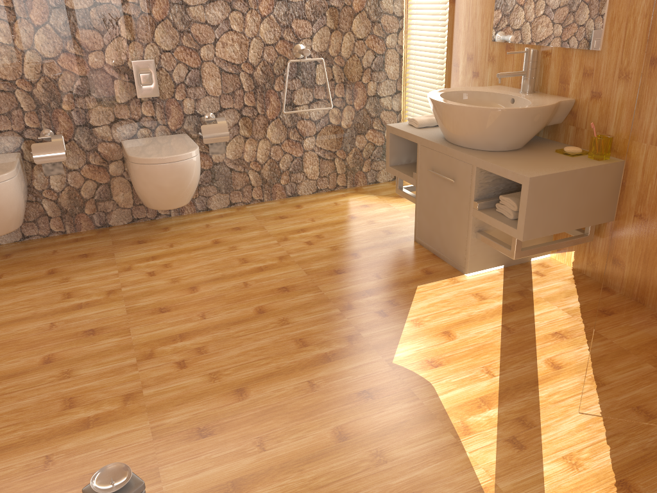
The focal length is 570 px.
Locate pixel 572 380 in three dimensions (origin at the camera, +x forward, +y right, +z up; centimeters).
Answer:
(194, 83, -46)

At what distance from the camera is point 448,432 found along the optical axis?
5.67 ft

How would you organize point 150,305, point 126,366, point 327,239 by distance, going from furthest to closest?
point 327,239 > point 150,305 > point 126,366

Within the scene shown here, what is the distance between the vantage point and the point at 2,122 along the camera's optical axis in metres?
2.96

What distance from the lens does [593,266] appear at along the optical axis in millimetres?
2604

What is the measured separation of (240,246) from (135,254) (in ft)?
1.82

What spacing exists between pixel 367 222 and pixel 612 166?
1.40 metres

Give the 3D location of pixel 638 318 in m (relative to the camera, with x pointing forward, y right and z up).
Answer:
(1.58, 0.86, -0.20)

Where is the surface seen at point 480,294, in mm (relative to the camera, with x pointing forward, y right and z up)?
(2508, 672, -214)

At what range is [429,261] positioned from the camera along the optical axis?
2834 mm

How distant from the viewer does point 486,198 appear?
2544 millimetres

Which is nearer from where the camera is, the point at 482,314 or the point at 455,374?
the point at 455,374

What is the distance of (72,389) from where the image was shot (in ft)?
6.47

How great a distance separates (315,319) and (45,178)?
1.82 meters

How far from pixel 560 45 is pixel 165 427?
2.26 metres

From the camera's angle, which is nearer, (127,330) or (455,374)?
(455,374)

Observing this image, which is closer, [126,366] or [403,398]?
[403,398]

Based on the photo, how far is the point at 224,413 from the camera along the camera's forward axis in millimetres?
1840

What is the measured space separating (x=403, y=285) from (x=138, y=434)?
52.2 inches

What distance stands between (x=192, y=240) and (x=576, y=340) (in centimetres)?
202

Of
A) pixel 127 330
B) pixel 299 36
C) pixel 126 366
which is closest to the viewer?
pixel 126 366

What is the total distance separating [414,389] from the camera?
6.30ft

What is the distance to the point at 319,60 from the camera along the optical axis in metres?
3.51
